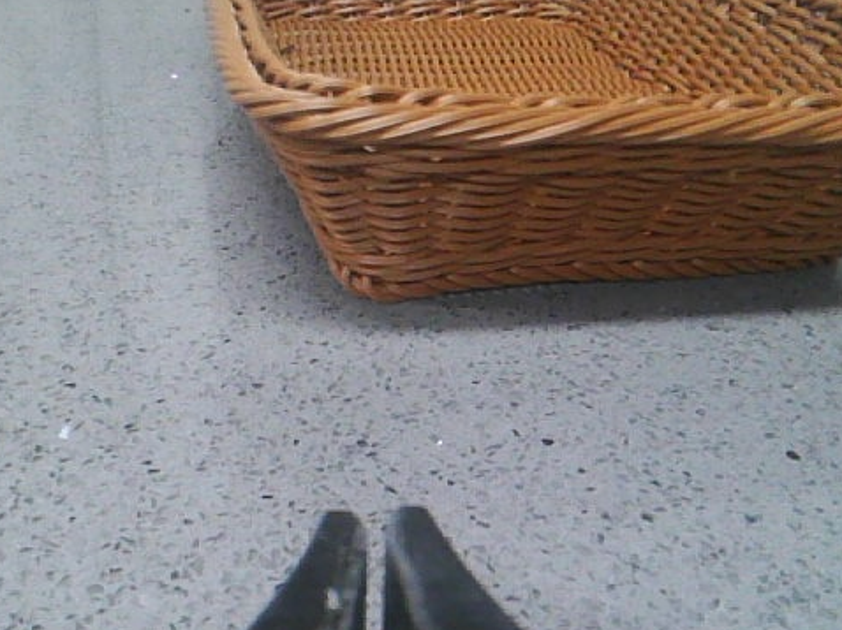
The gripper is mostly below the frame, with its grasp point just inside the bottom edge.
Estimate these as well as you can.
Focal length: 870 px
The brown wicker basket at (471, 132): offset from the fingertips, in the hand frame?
Right by 1.0 inches, up by 2.0 inches, forward by 4.3 inches.

